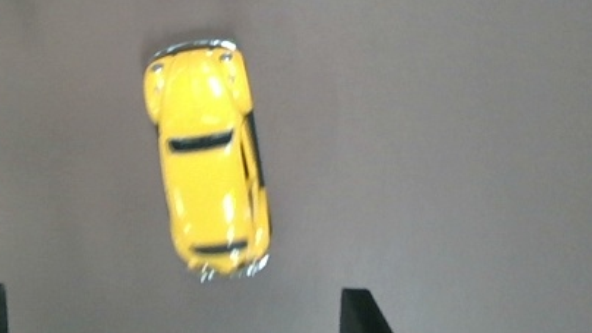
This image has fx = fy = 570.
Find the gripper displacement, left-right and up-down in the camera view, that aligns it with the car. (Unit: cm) 0.8 centimeters to the right, 2.4 centimeters up
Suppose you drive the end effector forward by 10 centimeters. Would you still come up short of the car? No
